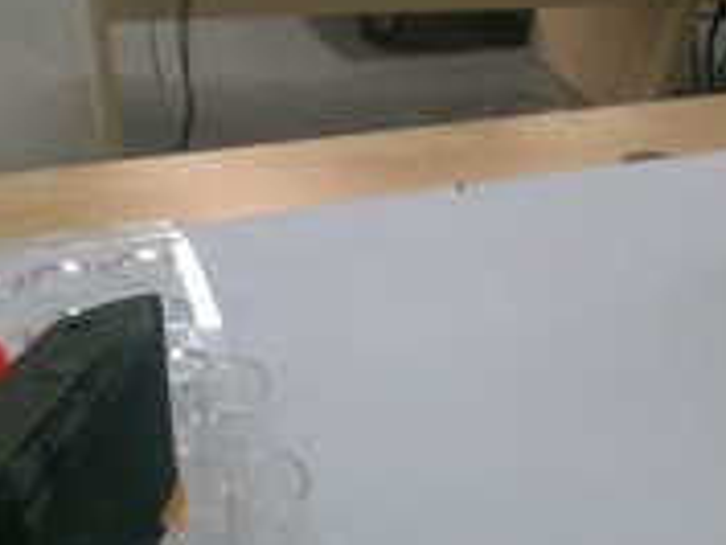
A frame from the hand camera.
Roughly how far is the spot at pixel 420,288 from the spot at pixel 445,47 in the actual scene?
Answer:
Around 2.08 meters.
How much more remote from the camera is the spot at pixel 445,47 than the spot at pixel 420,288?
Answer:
Around 1.99 meters.
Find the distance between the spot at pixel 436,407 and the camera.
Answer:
Around 0.33 meters.
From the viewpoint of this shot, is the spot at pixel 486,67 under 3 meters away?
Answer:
Yes.
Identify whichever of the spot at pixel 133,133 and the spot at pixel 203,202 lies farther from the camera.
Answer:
The spot at pixel 133,133.
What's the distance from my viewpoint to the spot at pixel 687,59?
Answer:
Around 1.87 meters.
